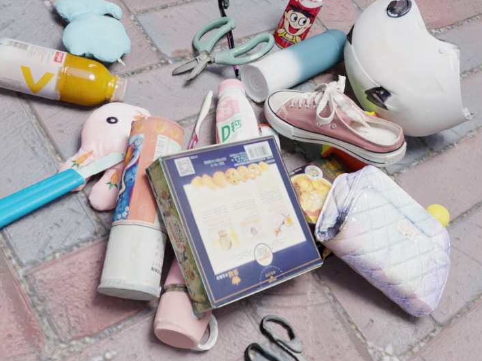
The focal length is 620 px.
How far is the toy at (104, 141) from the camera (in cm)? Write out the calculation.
Opposite edges: (136, 105), (95, 209)
Actual span across the view ≈ 14.9 cm
Span in the image = √((136 − 95)² + (209 − 105)²) = 112 px
Distance from the camera = focal length × actual span / span in the image = 620 × 14.9 / 112 = 82.5 cm
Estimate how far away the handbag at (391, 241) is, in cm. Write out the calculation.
Opposite edges: (329, 190), (446, 284)
Actual span across the view ≈ 20.2 cm
Span in the image = √((446 − 329)² + (284 − 190)²) = 150 px
Distance from the camera = focal length × actual span / span in the image = 620 × 20.2 / 150 = 83.5 cm
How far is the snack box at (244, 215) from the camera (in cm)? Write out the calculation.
Opposite edges: (202, 146), (259, 292)
Actual span across the view ≈ 18.9 cm
Span in the image = √((259 − 202)² + (292 − 146)²) = 157 px
Distance from the camera = focal length × actual span / span in the image = 620 × 18.9 / 157 = 74.6 cm
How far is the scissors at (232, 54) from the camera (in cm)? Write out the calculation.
Opposite edges: (172, 71), (273, 41)
Actual span across the view ≈ 17.0 cm
Span in the image = √((273 − 172)² + (71 − 41)²) = 105 px
Distance from the camera = focal length × actual span / span in the image = 620 × 17.0 / 105 = 100.4 cm
